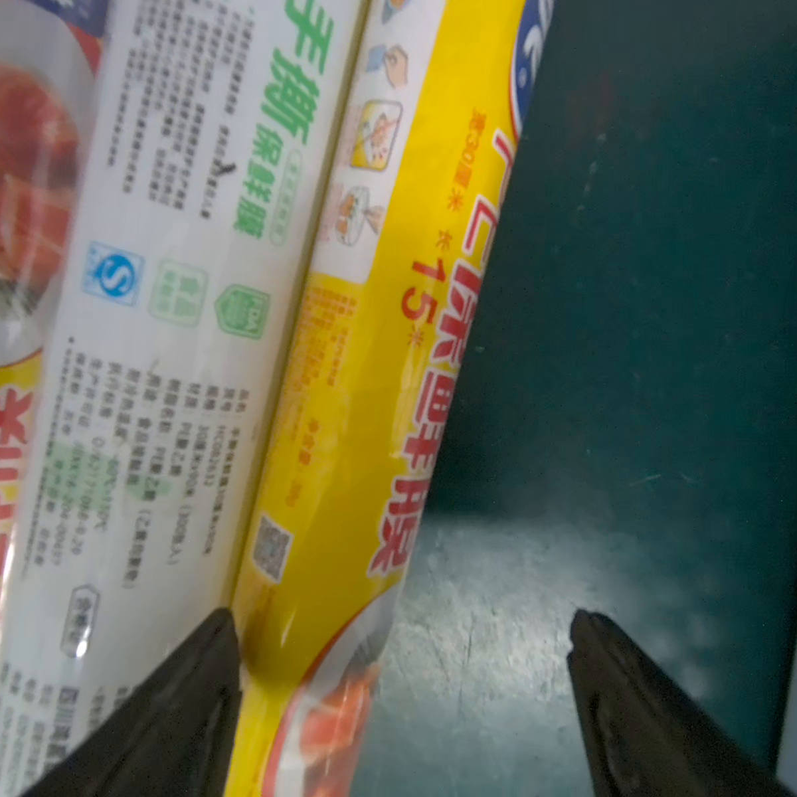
To place a caption next to the white roll inside the gap between the white roll and the gripper, should it sit to the left or right of the white roll? right
Which image half, left or right, should the arm drop a lid in so it shares a side with the white roll? left
